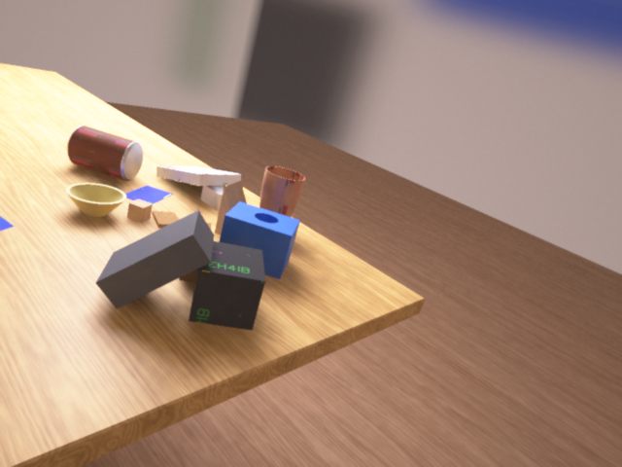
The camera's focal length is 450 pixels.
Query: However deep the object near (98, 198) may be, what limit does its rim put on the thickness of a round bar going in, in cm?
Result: 7.3
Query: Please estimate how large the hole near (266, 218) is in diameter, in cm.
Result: 3.6
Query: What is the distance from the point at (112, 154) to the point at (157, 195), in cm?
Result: 10.3
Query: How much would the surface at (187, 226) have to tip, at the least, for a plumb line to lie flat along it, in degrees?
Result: 49
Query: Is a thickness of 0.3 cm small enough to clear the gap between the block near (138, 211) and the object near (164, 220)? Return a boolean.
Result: true
